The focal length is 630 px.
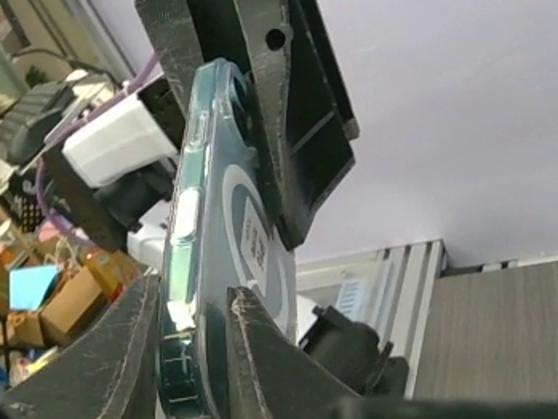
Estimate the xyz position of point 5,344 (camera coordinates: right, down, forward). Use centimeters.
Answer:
(-129.9, 64.3, 283.4)

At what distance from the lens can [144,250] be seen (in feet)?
1.948

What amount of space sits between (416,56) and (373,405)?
72.8 centimetres

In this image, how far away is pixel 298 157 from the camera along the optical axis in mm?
240

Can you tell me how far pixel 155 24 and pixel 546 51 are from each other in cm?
54.3

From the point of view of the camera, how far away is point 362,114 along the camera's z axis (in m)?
0.789

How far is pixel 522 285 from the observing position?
72.9cm

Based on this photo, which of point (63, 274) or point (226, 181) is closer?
point (226, 181)

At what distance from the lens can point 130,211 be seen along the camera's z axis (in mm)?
594

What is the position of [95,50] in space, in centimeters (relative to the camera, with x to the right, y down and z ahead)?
(-24.6, -21.3, 81.7)

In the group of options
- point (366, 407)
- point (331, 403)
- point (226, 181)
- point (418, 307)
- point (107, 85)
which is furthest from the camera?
point (107, 85)

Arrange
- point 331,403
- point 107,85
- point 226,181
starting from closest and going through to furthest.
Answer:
point 331,403 → point 226,181 → point 107,85

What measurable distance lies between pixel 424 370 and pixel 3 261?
2.839 meters

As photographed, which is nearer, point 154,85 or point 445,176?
point 154,85

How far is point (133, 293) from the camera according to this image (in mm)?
129

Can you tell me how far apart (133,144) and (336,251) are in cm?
49.8

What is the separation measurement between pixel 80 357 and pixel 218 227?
2.96 inches

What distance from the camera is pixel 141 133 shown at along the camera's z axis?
0.474 meters

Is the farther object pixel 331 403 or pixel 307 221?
pixel 307 221

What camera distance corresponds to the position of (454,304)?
751 millimetres

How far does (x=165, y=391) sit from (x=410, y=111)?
68.4 centimetres

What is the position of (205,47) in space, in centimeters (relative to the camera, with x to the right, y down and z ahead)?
(-3.0, -6.5, 25.2)

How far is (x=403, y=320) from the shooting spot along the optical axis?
76.3cm
